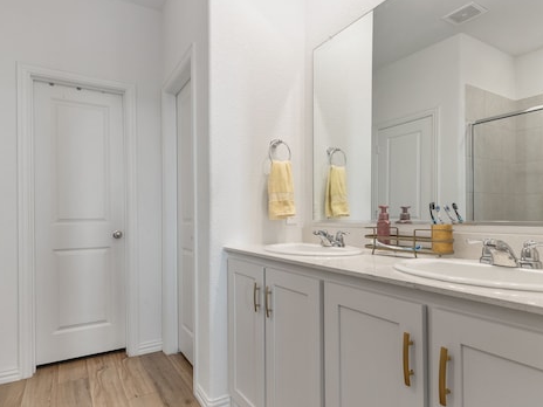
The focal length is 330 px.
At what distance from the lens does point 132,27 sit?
2435mm

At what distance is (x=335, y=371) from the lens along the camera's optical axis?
1049 mm

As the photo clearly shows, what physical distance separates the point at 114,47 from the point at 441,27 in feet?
6.86

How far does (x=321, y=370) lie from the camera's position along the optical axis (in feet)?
3.61

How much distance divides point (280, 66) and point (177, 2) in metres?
0.88

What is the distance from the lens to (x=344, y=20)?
6.07 ft

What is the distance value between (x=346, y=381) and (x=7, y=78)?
8.16 ft

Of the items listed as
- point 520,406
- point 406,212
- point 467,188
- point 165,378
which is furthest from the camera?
point 165,378

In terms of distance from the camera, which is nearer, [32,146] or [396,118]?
[396,118]

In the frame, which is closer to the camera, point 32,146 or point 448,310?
point 448,310

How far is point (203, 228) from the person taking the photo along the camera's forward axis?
1.76 m

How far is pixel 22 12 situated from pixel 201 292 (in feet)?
6.93

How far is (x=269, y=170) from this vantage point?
1894mm

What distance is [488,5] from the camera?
128 centimetres

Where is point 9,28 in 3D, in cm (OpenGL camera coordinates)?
(-164, 109, -199)

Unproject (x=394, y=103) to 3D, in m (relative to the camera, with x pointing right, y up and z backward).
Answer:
(0.57, 0.46, -1.60)

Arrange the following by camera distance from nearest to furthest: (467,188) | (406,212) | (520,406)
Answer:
1. (520,406)
2. (467,188)
3. (406,212)

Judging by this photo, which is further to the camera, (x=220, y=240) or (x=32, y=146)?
(x=32, y=146)

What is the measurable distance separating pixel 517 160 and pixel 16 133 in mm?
2562

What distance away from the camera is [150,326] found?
2.38m

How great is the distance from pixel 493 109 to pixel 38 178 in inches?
98.3

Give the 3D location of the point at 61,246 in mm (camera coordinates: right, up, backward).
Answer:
(-1455, -297, -2164)

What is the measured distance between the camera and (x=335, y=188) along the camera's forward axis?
1893 millimetres
